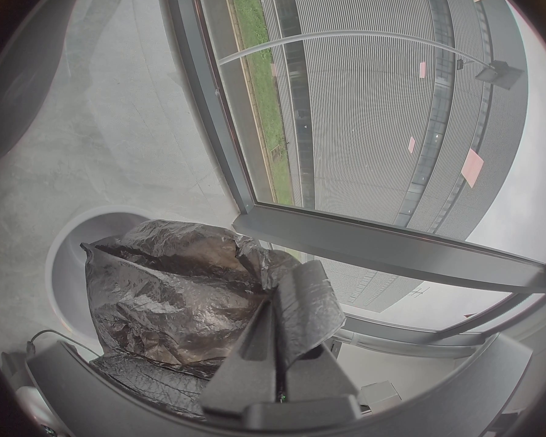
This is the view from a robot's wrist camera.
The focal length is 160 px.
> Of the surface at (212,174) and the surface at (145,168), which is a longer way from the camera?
surface at (212,174)
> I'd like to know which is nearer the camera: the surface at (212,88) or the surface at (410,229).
surface at (212,88)
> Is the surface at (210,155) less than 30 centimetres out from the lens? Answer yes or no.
no
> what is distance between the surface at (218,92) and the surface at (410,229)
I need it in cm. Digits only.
86.6
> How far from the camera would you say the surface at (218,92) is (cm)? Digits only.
41.4
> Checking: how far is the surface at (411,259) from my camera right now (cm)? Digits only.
43.6
